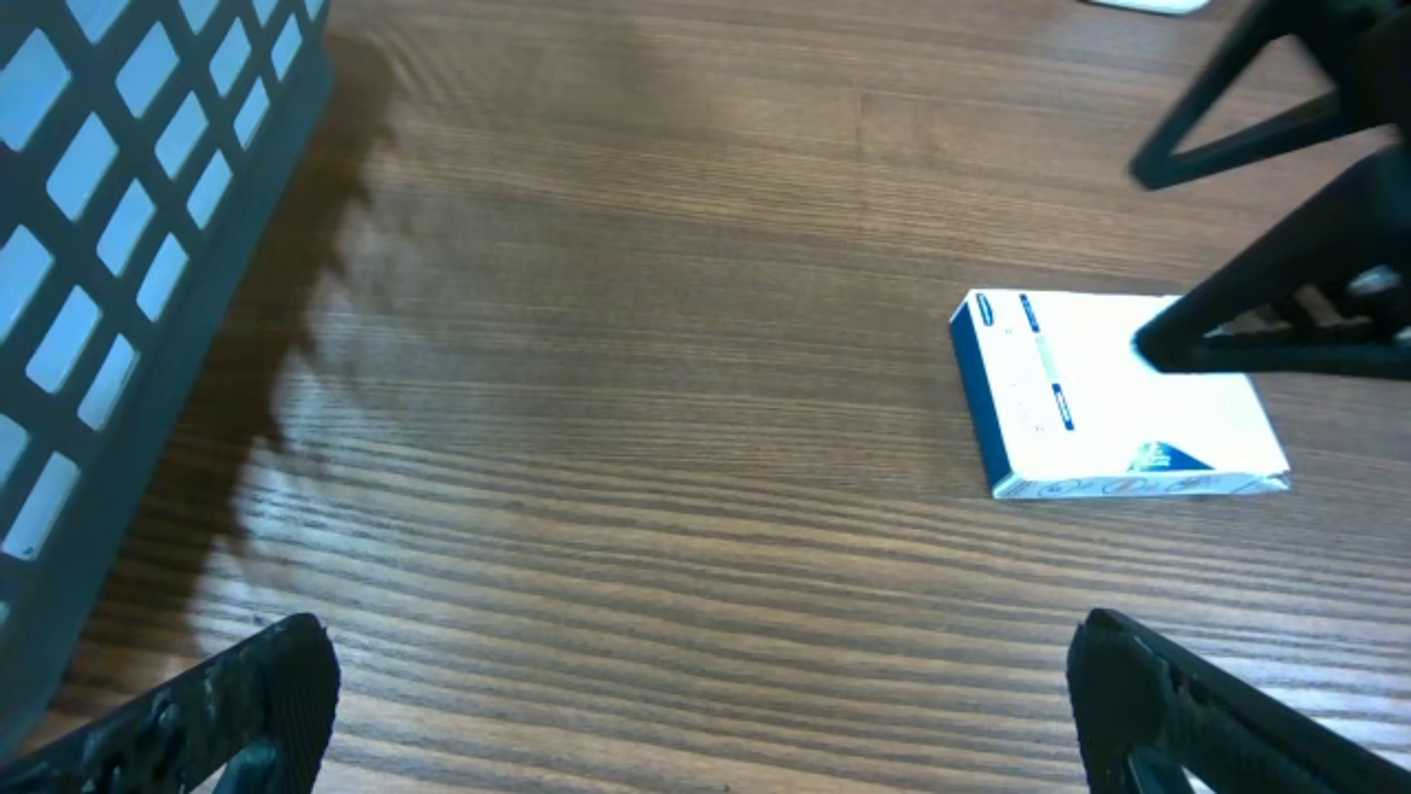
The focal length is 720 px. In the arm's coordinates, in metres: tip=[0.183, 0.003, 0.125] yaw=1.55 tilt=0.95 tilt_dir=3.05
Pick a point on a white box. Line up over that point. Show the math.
White box: pixel (1094, 426)
Where the gripper would land: (656, 725)
Error right in the image: about 0.153 m
Error up in the image: about 0.098 m
Image right, in the arm's axes = (cos(yaw), sin(yaw)) = (cos(1.55), sin(1.55)) = (0.021, 1.000)
Image up, in the arm's axes = (-sin(yaw), cos(yaw)) = (-1.000, 0.021)
Move = error right * image right + error up * image up = 0.153 * (0.021, 1.000) + 0.098 * (-1.000, 0.021) = (-0.095, 0.155) m
Goal = tip + move = (0.183, 0.003) + (-0.095, 0.155) = (0.088, 0.158) m
Length of the move = sqrt((-0.095)^2 + 0.155^2) = 0.182 m
Already lined up (within 0.02 m)? 0.182 >= 0.02, so no
